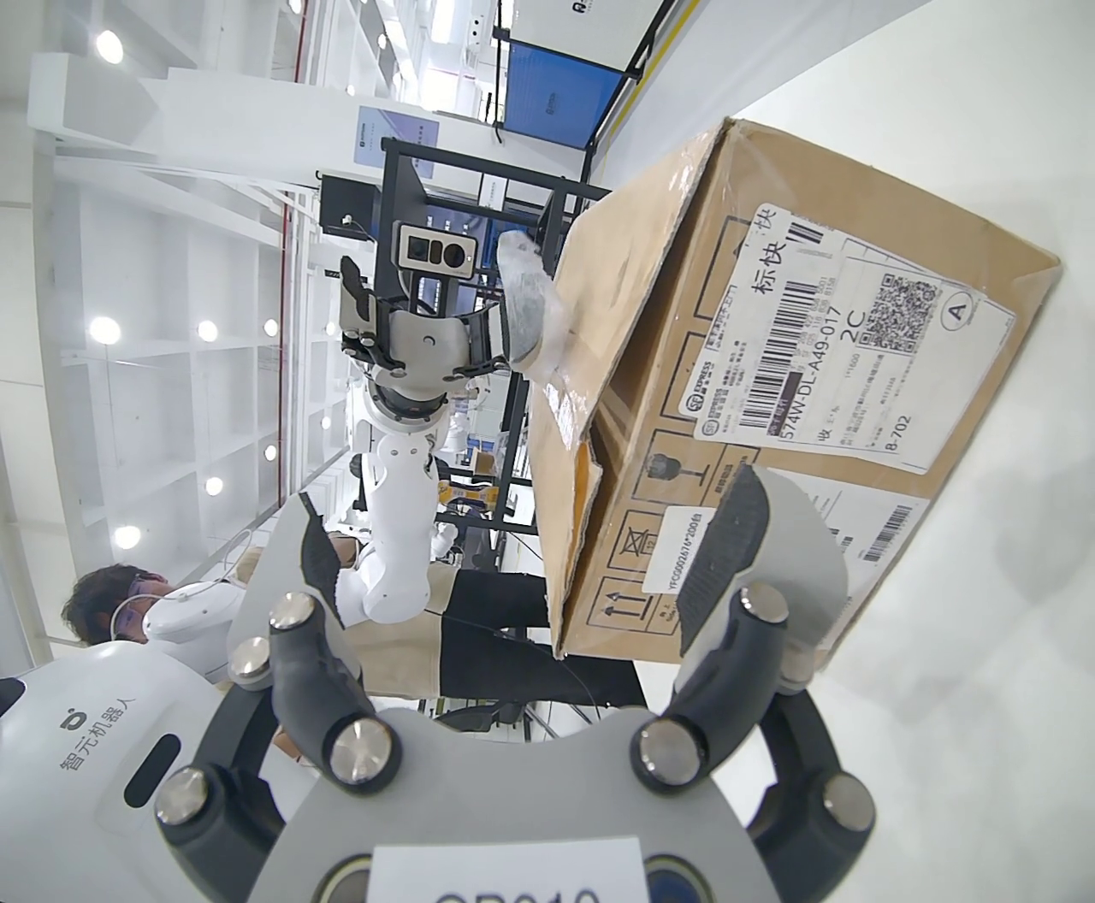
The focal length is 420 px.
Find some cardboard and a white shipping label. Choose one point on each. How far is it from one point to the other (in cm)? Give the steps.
Cardboard: pixel (648, 262), depth ≈ 15.5 cm
White shipping label: pixel (834, 346), depth ≈ 15.7 cm
Gap across the image ≈ 8.0 cm
Depth gap = 15.7 - 15.5 = 0.2 cm
Total distance = √(gap across the image² + depth gap²) = √(8.0² + 0.2²) = 8.0 cm
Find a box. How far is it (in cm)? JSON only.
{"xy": [773, 302], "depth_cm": 14.8}
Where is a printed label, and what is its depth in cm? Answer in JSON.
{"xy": [682, 528], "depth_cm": 18.7}
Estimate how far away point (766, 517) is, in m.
0.081
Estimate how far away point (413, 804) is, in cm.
5.1
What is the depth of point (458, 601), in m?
1.028
